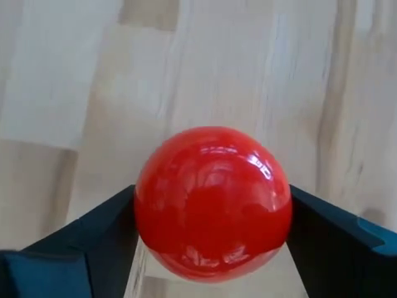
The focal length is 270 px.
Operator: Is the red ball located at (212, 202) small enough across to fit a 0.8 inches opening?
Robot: nope
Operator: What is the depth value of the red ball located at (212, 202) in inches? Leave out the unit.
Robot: 3.0
